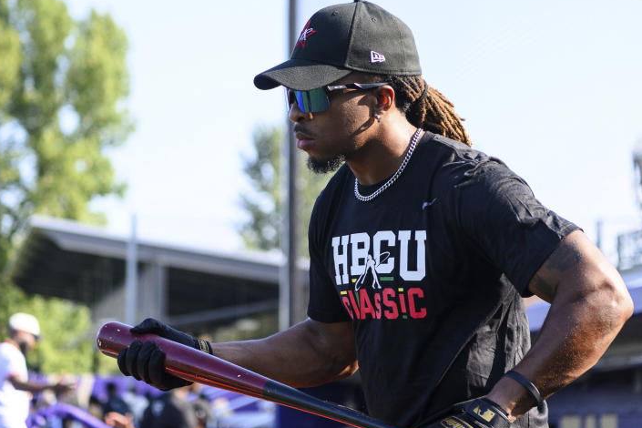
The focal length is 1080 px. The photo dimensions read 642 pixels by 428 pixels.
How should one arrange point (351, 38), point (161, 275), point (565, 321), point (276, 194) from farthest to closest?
point (276, 194), point (161, 275), point (351, 38), point (565, 321)

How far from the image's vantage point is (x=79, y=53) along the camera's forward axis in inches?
1481

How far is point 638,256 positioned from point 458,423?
460cm

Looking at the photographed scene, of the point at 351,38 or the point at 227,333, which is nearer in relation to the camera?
the point at 351,38

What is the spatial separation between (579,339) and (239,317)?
101 feet

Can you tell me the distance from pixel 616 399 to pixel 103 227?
31.9 metres

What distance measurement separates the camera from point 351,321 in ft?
11.4

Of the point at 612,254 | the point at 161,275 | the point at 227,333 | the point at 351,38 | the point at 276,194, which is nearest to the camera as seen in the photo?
the point at 351,38

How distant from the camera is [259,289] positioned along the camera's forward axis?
3000cm

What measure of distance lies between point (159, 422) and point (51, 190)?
28.8 metres

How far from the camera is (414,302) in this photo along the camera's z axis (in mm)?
2827

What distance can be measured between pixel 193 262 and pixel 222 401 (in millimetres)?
8240

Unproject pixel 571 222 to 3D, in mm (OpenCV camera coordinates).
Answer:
(595, 20, 2571)

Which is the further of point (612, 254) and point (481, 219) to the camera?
point (612, 254)

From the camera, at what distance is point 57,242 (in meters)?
25.8

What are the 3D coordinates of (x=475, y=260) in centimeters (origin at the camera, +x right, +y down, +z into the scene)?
(40, 12, 277)

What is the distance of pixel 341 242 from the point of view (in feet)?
10.2

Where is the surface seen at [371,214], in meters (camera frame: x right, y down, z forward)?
(0.14, 0.00, 3.00)

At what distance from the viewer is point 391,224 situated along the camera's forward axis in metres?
2.92

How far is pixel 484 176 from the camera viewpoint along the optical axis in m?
2.71

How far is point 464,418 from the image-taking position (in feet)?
7.96

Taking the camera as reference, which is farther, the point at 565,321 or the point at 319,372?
the point at 319,372

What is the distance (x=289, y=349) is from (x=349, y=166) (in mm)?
661
